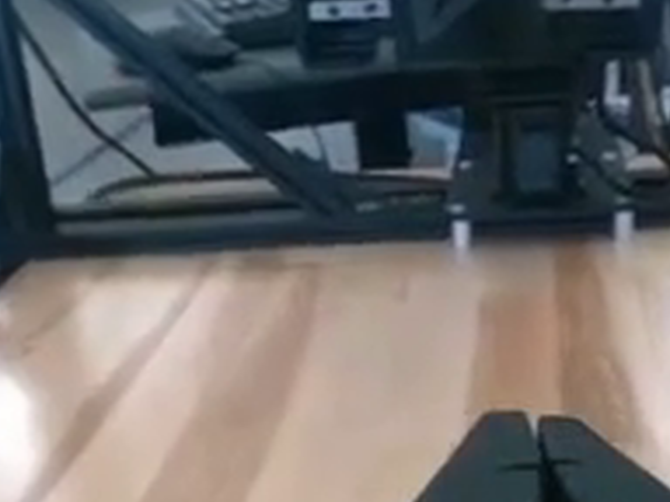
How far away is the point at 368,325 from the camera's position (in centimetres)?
62.4

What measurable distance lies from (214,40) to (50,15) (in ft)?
0.931

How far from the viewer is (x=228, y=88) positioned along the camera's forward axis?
3.277ft

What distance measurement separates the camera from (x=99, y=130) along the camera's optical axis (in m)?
0.831

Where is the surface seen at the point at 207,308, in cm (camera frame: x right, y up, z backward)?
(-7.3, -3.4, -67.6)

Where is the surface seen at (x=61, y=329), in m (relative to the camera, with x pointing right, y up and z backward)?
(-0.157, -0.046, -0.672)

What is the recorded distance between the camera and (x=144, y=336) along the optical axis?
0.646 metres

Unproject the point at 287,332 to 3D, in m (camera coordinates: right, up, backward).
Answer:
(-0.024, -0.045, -0.627)

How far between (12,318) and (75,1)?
0.681ft

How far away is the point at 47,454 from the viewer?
0.527 meters

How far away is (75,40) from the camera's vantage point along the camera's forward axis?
2.506 ft

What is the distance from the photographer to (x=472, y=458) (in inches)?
3.66

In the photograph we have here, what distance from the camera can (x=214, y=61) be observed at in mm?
1019

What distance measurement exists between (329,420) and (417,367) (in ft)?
0.205

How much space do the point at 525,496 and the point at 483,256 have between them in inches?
24.64

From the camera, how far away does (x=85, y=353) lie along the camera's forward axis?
63.4cm

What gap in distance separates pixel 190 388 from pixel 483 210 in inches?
9.62

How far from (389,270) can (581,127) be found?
16.9cm
